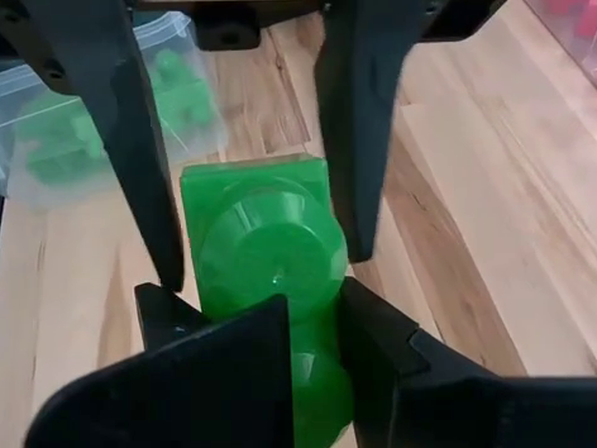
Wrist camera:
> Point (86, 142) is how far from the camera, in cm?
35.5
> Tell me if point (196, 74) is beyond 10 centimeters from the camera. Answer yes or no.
Yes.
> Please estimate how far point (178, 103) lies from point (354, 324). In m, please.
0.310
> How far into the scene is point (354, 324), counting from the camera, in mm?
82
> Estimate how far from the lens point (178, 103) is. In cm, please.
34.4
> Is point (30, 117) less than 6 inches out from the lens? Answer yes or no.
No.
